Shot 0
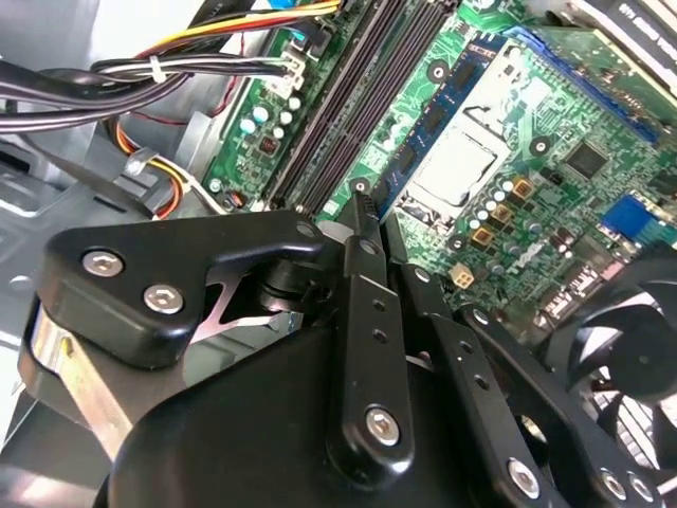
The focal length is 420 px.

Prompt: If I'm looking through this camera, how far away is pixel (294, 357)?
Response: around 8.1 cm

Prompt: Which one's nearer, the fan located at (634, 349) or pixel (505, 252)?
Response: the fan located at (634, 349)

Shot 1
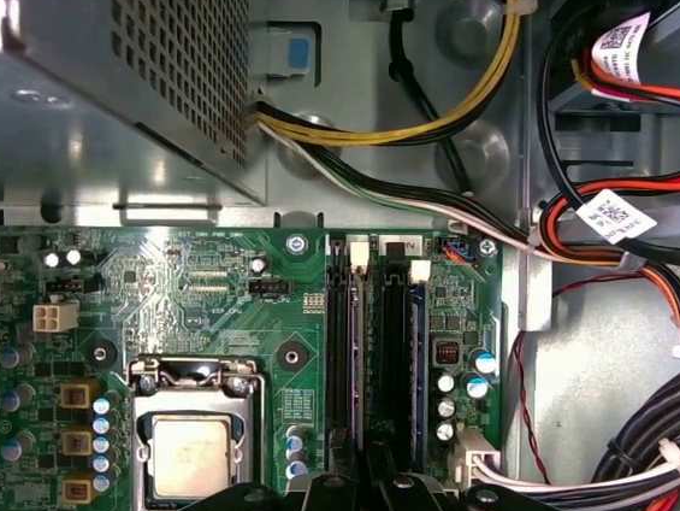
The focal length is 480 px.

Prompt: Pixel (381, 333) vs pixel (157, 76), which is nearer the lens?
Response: pixel (157, 76)

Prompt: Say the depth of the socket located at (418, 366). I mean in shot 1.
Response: around 16.2 cm

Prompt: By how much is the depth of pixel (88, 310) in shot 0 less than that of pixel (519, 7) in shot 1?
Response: 6.3 cm

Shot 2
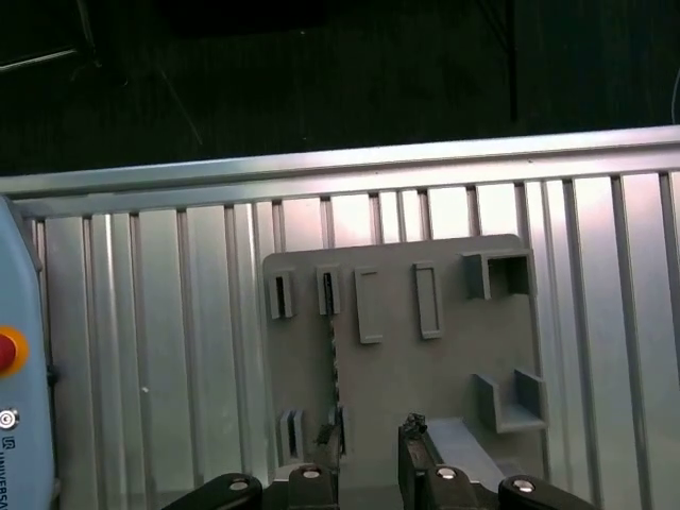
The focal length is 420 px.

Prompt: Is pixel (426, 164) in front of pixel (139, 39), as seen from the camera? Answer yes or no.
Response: yes

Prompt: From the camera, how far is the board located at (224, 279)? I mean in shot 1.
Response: around 18.3 cm

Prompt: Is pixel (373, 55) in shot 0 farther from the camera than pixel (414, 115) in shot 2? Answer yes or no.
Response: no

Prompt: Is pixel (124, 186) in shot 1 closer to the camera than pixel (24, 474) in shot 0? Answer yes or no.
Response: yes

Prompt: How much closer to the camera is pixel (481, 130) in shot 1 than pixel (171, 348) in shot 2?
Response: 14.8 cm

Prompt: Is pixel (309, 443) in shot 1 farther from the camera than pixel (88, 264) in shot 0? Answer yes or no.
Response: yes

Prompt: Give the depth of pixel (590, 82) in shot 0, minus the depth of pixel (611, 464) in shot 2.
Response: -13.0 cm

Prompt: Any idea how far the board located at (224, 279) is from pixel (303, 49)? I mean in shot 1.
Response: around 9.8 cm

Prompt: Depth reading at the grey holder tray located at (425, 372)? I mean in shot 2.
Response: around 33.3 cm

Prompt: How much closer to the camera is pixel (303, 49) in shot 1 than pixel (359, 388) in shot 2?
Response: 14.1 cm

